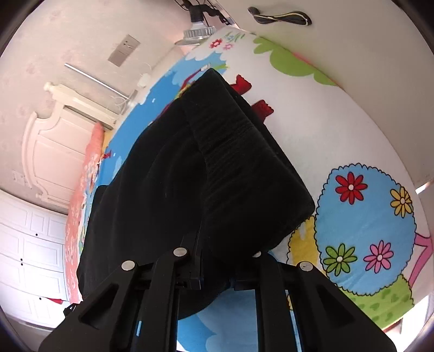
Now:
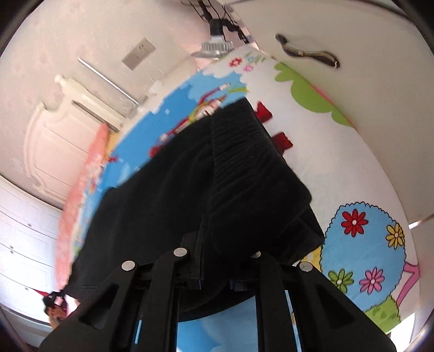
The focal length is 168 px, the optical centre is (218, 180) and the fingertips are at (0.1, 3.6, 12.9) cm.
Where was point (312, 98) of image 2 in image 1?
[293, 63]
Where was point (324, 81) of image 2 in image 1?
[301, 44]
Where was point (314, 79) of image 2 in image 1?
[292, 46]
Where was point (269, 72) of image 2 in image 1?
[248, 47]
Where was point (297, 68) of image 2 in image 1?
[276, 39]
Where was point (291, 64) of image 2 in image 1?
[270, 36]
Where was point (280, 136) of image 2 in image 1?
[261, 103]
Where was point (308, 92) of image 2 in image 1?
[287, 59]
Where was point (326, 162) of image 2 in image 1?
[312, 124]
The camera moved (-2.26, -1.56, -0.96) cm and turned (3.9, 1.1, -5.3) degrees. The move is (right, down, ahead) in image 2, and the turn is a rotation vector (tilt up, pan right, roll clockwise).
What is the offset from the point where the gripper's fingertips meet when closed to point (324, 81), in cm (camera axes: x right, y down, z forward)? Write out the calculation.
Match in image 1: (301, 44)
Lens distortion: too large to triangulate
Depth by eye ≈ 14.1 cm
Right of the camera ≈ 12.5 cm
Down from the camera ≈ -11.6 cm
From the fingertips = (right, down, depth) − fingertips = (12.5, -11.6, 14.1) − (0.1, 3.6, 12.9) = (12.4, -15.2, 1.2) cm
Is that point where the fingertips would close? no
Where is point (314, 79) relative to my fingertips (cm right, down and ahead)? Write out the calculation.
Match in image 1: (292, 46)
Lens distortion: noticeable, but triangulation still works here
Corrected for the turn = (292, 46) rotated by (-3.9, -1.1, 5.3) degrees = (296, 71)
Parallax in x = 296 − 314 = -18 px
Pixels from centre = 296 − 218 = 78 px
Depth = (focal length × move right − pixels from centre × move ahead) / parallax = (168 × (-2.26) − 78 × (-0.96)) / (-18) = (-379.68 − (-74.88)) / (-18) = -304.8 / (-18) = 16.9 cm
Right of the camera ≈ 13.0 cm
Down from the camera ≈ -13.6 cm
From the fingertips = (right, down, depth) − fingertips = (13.0, -13.6, 16.9) − (0.1, 3.6, 12.9) = (12.9, -17.2, 4.0) cm
Is that point where the fingertips would close? no
